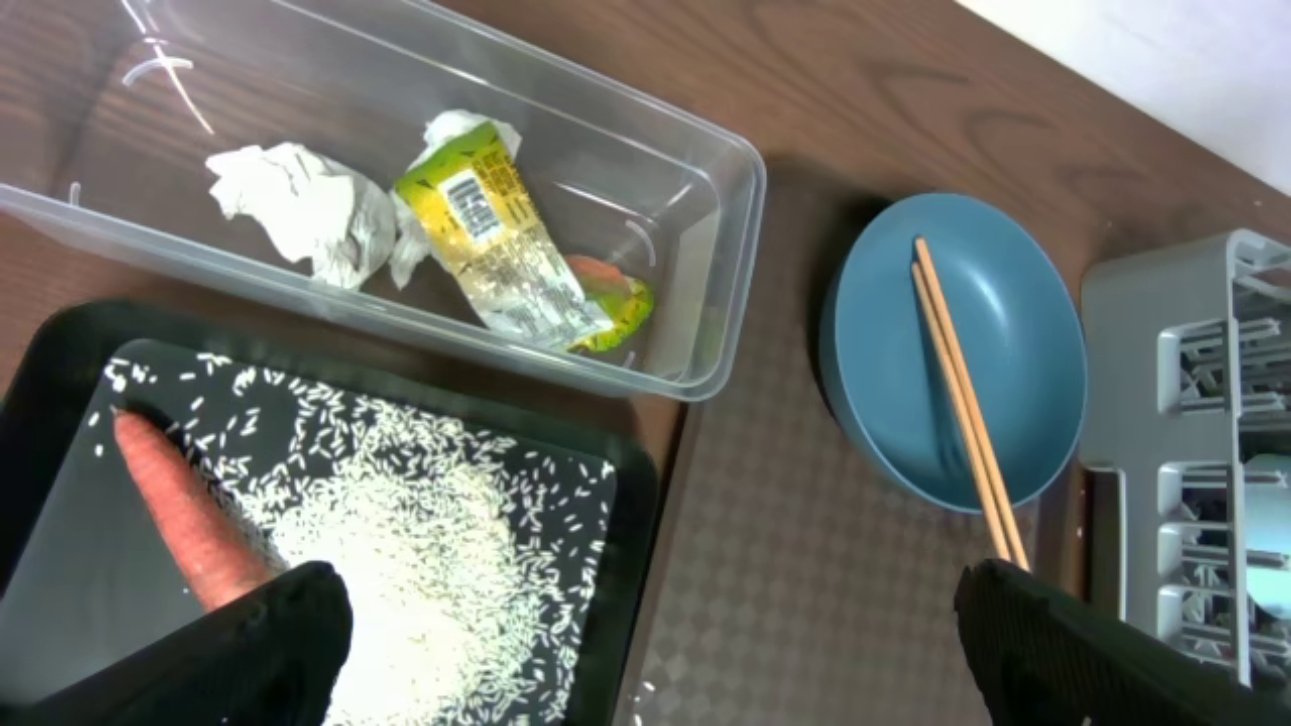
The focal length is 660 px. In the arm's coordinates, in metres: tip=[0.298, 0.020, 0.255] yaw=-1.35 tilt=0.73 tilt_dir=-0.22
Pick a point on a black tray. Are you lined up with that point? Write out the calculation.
Black tray: at (87, 331)
Spot straight below the gripper: (465, 519)
Error right in the image ≈ -0.170 m
Error up in the image ≈ 0.082 m
Image right, in the arm's axes = (cos(yaw), sin(yaw)) = (cos(-1.35), sin(-1.35)) = (0.219, -0.976)
Image up, in the arm's axes = (-sin(yaw), cos(yaw)) = (0.976, 0.219)
Move = error right * image right + error up * image up = -0.170 * (0.219, -0.976) + 0.082 * (0.976, 0.219) = (0.043, 0.184) m
New position = tip + move = (0.298, 0.020) + (0.043, 0.184) = (0.341, 0.204) m
Distance to move = sqrt(0.043^2 + 0.184^2) = 0.189 m
Lined up (within 0.02 m)? 0.189 >= 0.02, so no
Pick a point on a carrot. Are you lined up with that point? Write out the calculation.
Carrot: at (226, 571)
Spot straight below the gripper: (465, 519)
Error right in the image ≈ -0.100 m
Error up in the image ≈ -0.022 m
Image right, in the arm's axes = (cos(yaw), sin(yaw)) = (cos(-1.35), sin(-1.35)) = (0.219, -0.976)
Image up, in the arm's axes = (-sin(yaw), cos(yaw)) = (0.976, 0.219)
Move = error right * image right + error up * image up = -0.100 * (0.219, -0.976) + (-0.022) * (0.976, 0.219) = (-0.043, 0.093) m
New position = tip + move = (0.298, 0.020) + (-0.043, 0.093) = (0.255, 0.113) m
Distance to move = sqrt((-0.043)^2 + 0.093^2) = 0.102 m
Lined up (within 0.02 m)? 0.102 >= 0.02, so no
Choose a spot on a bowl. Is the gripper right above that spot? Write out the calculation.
Bowl: at (1001, 283)
Spot straight below the gripper: (465, 519)
Error right in the image ≈ 0.351 m
Error up in the image ≈ 0.159 m
Image right, in the arm's axes = (cos(yaw), sin(yaw)) = (cos(-1.35), sin(-1.35)) = (0.219, -0.976)
Image up, in the arm's axes = (-sin(yaw), cos(yaw)) = (0.976, 0.219)
Move = error right * image right + error up * image up = 0.351 * (0.219, -0.976) + 0.159 * (0.976, 0.219) = (0.232, -0.308) m
New position = tip + move = (0.298, 0.020) + (0.232, -0.308) = (0.530, -0.288) m
Distance to move = sqrt(0.232^2 + (-0.308)^2) = 0.386 m
Lined up (within 0.02 m)? 0.386 >= 0.02, so no
